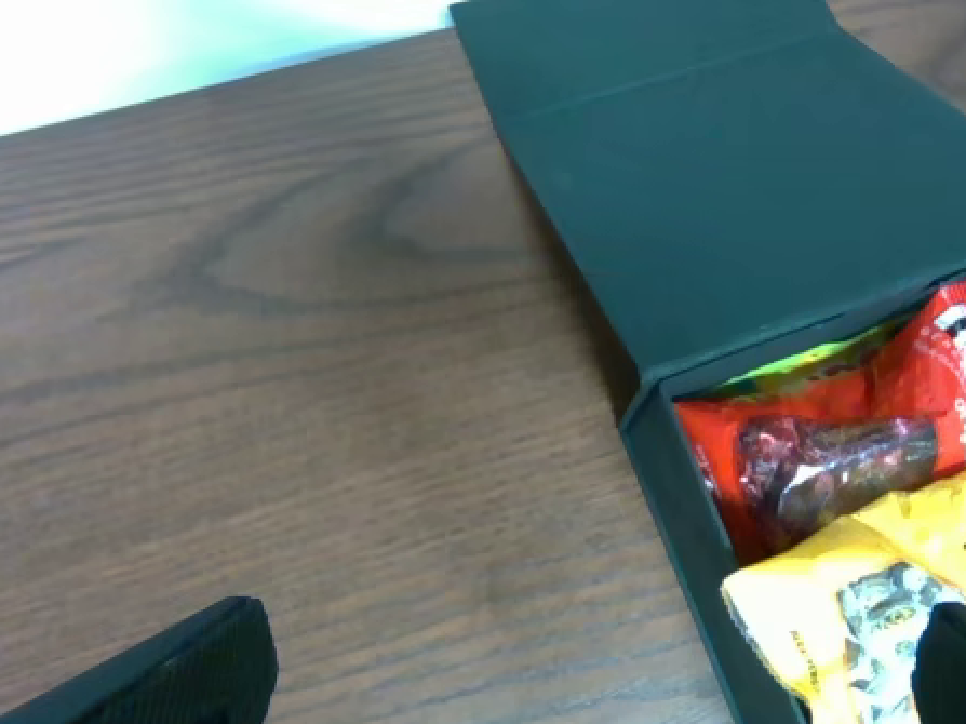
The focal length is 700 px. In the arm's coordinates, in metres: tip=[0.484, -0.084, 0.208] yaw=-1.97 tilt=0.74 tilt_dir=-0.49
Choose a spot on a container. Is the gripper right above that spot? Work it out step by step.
Container: at (800, 195)
Going straight down, the gripper lands at: (539, 608)
Error right in the picture ≈ 0.103 m
Error up in the picture ≈ 0.169 m
Picture right, in the arm's axes = (cos(yaw), sin(yaw)) = (cos(-1.97), sin(-1.97)) = (-0.389, -0.921)
Picture up, in the arm's axes = (-sin(yaw), cos(yaw)) = (0.921, -0.389)
Move = error right · picture right + error up · picture up = 0.103 · (-0.389, -0.921) + 0.169 · (0.921, -0.389) = (0.116, -0.161) m
Target = tip + move = (0.484, -0.084) + (0.116, -0.161) = (0.600, -0.245) m
Distance to move = √(0.116² + (-0.161)²) = 0.198 m
Lined up (within 0.02 m)? 0.198 ≥ 0.02, so no
